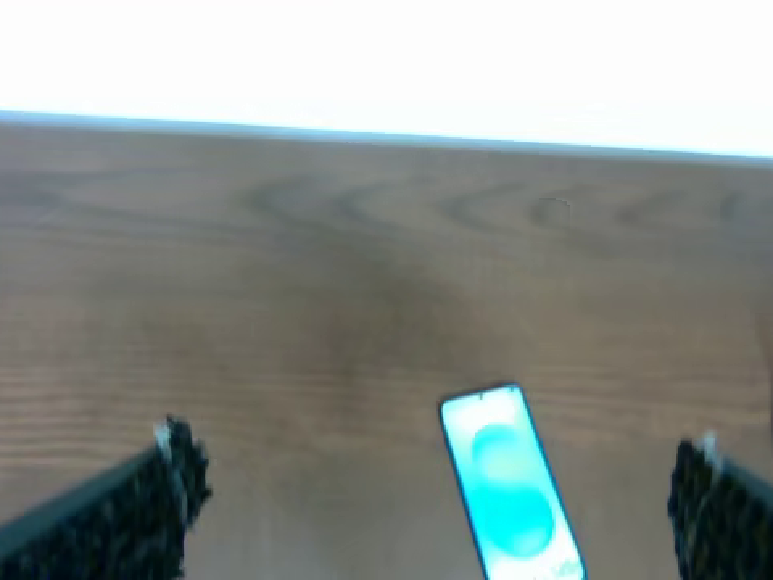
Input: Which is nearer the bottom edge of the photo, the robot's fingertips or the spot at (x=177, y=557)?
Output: the spot at (x=177, y=557)
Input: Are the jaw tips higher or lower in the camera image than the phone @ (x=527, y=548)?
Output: higher
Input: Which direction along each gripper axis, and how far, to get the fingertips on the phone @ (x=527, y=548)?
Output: right by 0.064 metres, then down by 0.268 metres, then forward by 0.191 metres
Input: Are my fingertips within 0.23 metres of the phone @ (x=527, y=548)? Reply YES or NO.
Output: NO
